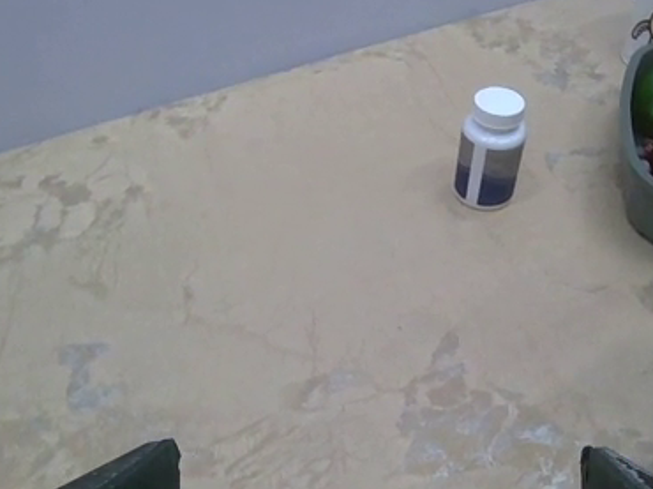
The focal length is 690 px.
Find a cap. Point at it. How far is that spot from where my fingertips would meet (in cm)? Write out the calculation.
Where the fingertips would meet: pixel (377, 463), depth: about 14.8 cm
Cap: pixel (500, 106), depth: about 51.3 cm
Ahead = object depth - fingertip depth = 51.3 - 14.8 = 36.5 cm
Right of the fingertips: about 7.2 cm
Down from the fingertips: about -20.6 cm
Total distance = sqrt(ahead^2 + right^2 + down^2) = sqrt(36.5^2 + 7.2^2 + (-20.6)^2) = 42.5 cm
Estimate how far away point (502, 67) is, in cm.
71.7
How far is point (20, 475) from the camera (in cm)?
39.4
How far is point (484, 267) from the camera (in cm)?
52.9
